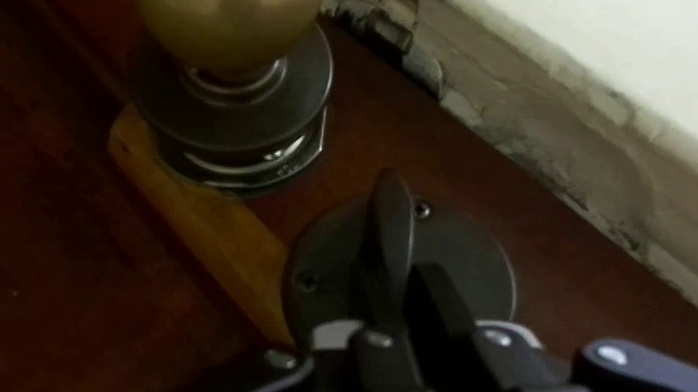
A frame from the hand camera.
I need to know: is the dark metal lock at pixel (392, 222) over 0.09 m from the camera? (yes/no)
yes
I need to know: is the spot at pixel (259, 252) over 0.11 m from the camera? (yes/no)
yes
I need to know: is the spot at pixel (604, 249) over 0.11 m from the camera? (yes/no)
yes
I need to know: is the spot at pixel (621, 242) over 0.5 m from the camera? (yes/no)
no
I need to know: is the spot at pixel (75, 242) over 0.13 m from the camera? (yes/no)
yes
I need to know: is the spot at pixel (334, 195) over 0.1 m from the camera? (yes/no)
yes
